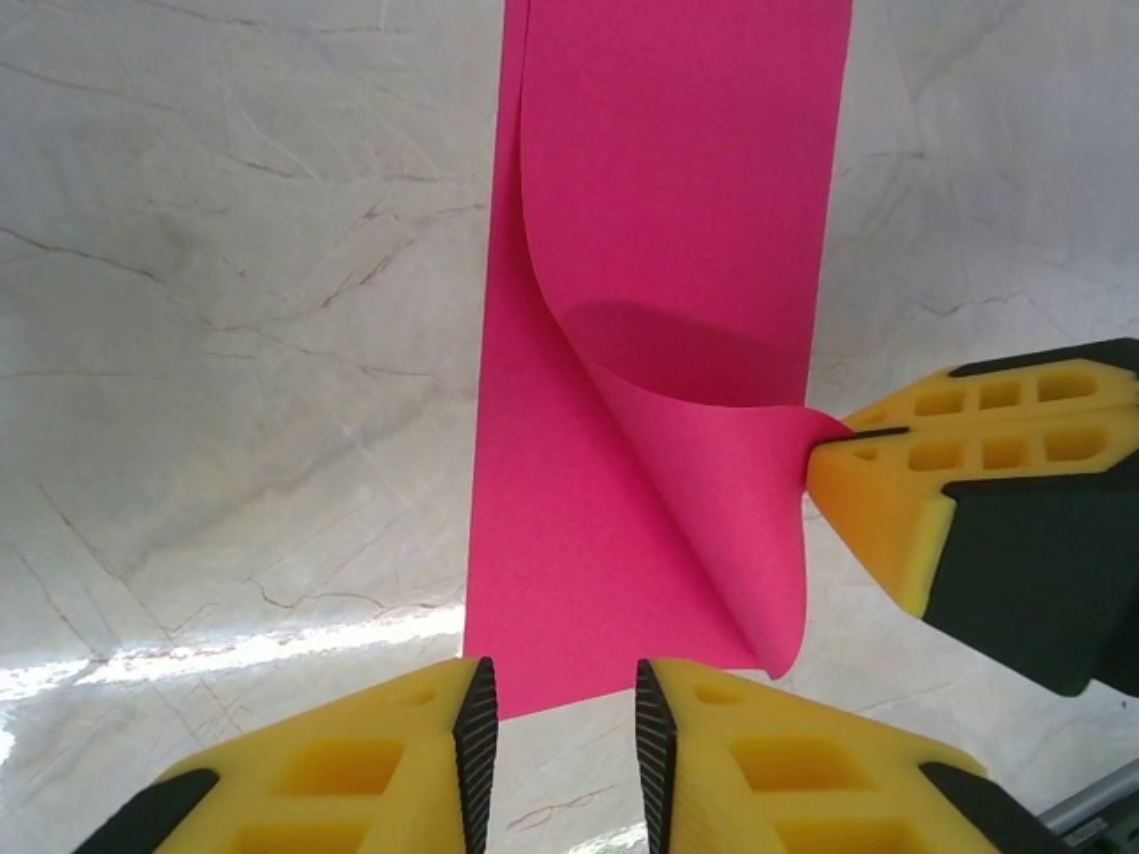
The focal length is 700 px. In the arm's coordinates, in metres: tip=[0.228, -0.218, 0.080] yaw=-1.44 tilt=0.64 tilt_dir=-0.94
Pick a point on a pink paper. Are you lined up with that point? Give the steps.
Pink paper: pixel (662, 164)
Spot straight below the gripper: (394, 557)
Error right in the picture ≈ 0.068 m
Error up in the picture ≈ 0.084 m
Picture right, in the arm's axes = (cos(yaw), sin(yaw)) = (cos(-1.44), sin(-1.44)) = (0.130, -0.991)
Picture up, in the arm's axes = (-sin(yaw), cos(yaw)) = (0.991, 0.130)
Move = error right × picture right + error up × picture up = 0.068 × (0.130, -0.991) + 0.084 × (0.991, 0.130) = (0.092, -0.056) m
Goal = tip + move = (0.228, -0.218) + (0.092, -0.056) = (0.320, -0.274) m
Length of the move = √(0.092² + (-0.056)²) = 0.108 m
Lined up (within 0.02 m)? 0.108 ≥ 0.02, so no
